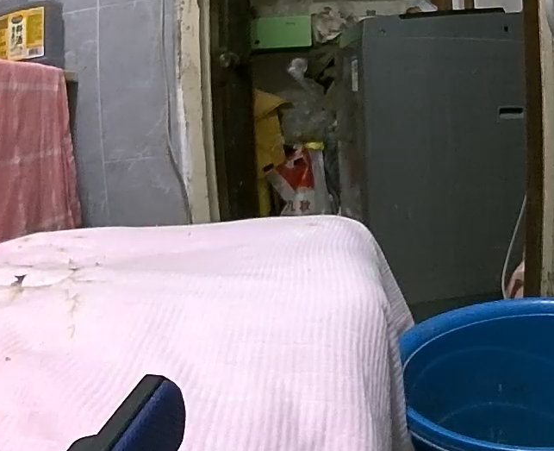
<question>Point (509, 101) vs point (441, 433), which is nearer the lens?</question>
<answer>Point (441, 433) is in front.</answer>
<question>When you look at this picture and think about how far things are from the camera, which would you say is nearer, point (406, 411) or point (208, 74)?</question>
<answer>Point (406, 411) is the nearer one.</answer>
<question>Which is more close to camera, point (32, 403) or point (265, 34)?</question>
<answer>point (32, 403)</answer>
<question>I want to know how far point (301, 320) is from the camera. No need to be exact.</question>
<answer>Approximately 0.31 m.</answer>
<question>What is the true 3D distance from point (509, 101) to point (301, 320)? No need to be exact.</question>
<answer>Just about 1.19 m.</answer>
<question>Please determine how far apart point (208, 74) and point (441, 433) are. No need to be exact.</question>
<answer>About 0.81 m, straight-line.</answer>
